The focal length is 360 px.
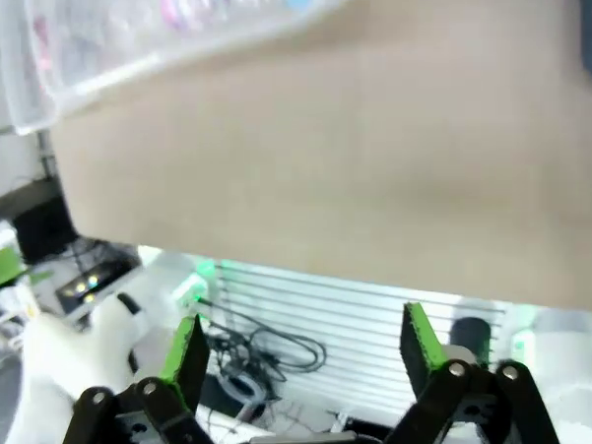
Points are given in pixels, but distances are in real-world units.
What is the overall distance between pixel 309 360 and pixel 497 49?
691 mm

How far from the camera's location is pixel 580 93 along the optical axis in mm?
256

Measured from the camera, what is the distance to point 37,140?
2.129m

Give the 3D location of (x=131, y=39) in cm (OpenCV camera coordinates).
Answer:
(-24.6, -27.8, 45.3)

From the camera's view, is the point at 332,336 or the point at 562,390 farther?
the point at 332,336

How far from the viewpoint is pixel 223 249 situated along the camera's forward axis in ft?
1.751

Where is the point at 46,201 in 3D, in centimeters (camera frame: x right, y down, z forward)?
(-117.7, -10.9, 140.7)

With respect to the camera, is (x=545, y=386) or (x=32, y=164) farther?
(x=32, y=164)

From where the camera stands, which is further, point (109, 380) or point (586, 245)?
point (109, 380)

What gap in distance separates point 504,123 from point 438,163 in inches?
3.31

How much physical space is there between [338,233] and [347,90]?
173 mm

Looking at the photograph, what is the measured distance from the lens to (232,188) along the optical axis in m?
0.480

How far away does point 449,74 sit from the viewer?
1.027ft

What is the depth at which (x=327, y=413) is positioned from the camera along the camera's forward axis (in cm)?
80.9

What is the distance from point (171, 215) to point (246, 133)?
0.206 meters

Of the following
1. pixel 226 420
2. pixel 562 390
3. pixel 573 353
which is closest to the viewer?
pixel 562 390

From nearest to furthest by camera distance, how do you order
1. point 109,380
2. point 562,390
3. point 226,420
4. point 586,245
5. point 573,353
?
point 586,245
point 562,390
point 573,353
point 109,380
point 226,420

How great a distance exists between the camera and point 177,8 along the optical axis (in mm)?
402

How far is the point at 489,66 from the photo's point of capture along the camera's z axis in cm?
29.2

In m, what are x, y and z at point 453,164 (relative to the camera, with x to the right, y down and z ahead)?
(0.165, -0.061, 0.347)

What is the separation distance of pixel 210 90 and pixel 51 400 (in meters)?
0.616

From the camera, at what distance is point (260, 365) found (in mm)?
812

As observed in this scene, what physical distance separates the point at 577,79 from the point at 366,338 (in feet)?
1.880
